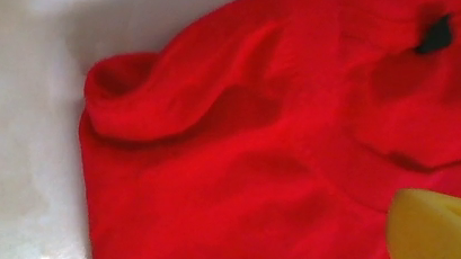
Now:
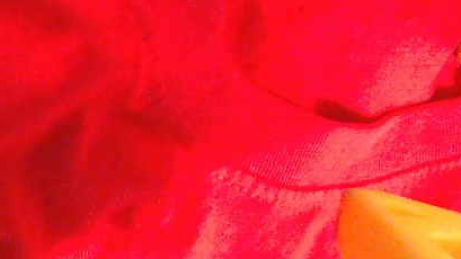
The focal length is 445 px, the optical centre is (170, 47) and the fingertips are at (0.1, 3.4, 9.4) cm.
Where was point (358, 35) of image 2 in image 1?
[416, 112]
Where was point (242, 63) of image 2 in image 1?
[346, 125]
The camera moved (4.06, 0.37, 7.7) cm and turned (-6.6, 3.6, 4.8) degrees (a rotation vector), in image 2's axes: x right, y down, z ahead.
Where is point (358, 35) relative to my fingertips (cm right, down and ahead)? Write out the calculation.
Same point in image 1: (416, 112)
Lens distortion: too large to triangulate
Depth by eye ≈ 11.2 cm
Right of the camera = (x - centre x) · depth / focal length = (358 - 170) · 11.2 / 445 = 4.7 cm
Down from the camera = (y - centre y) · depth / focal length = (35 - 47) · 11.2 / 445 = -0.3 cm
Offset = (right, down, depth) - fingertips = (4.7, -0.3, 11.2) - (0.1, 3.4, 9.4) = (4.6, -3.7, 1.8) cm
Would closing now pinch that exact spot? no
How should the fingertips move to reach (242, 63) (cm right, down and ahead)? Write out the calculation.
Same point in image 1: (346, 125)
Lens distortion: small
Without the rotation = (346, 125) rotated by (6.6, -3.6, -4.8) degrees = (316, 59)
Shift in x = 316 - 242 = 74 px
Pixels from centre = 316 - 170 = 146 px
Depth = (focal length · move right - pixels from centre · move ahead) / shift = (445 · 4.06 - 146 · 7.7) / 74 = (1806.7 - 1124.2) / 74 = 682.5 / 74 = 9.2 cm
Right of the camera = (x - centre x) · depth / focal length = (242 - 170) · 9.2 / 445 = 1.5 cm
Down from the camera = (y - centre y) · depth / focal length = (63 - 47) · 9.2 / 445 = 0.3 cm
Offset = (right, down, depth) - fingertips = (1.5, 0.3, 9.2) - (0.1, 3.4, 9.4) = (1.4, -3.1, -0.2) cm
Would closing now pinch that exact spot? no
